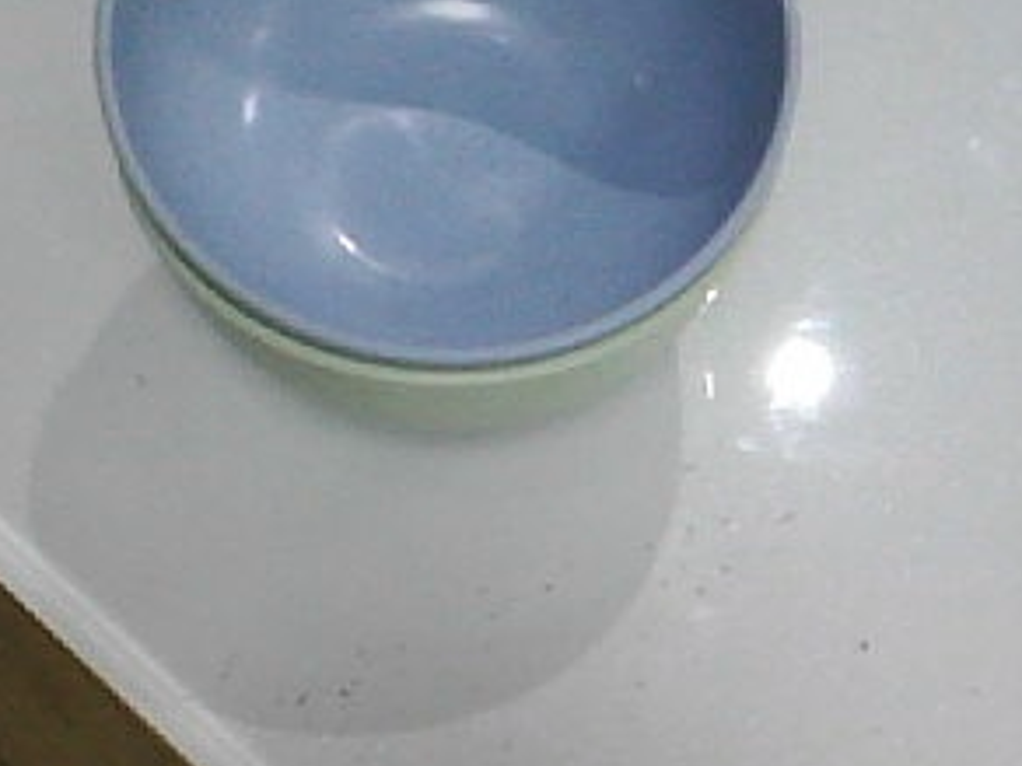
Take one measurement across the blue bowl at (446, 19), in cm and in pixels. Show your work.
Real size ≈ 13.2 cm
Opposite edges: (99, 64), (789, 64)
Size in the image = 789 - 99 = 690 px
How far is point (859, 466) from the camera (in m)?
0.371
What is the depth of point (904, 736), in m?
0.345
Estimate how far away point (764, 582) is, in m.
0.360
